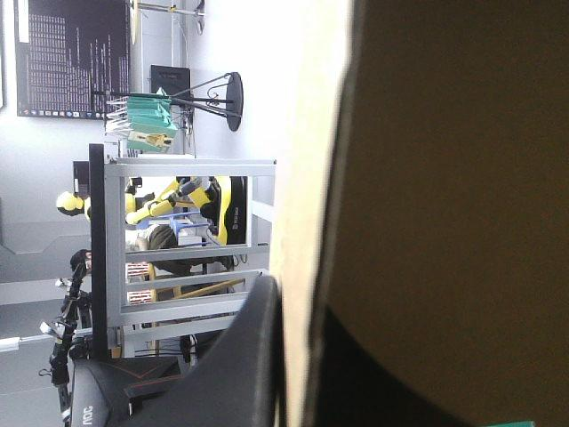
> If you measured from the camera, would the spot at pixel (36,44) or the spot at pixel (104,233) be closer?
spot at pixel (104,233)
> please estimate depth for the spot at pixel (147,144)
Give it in metres. Leave out the unit.
3.18
> Any idea how far the spot at pixel (65,24) is from the spot at pixel (262,194)? Give it in metres. Leave out the unit.
3.30
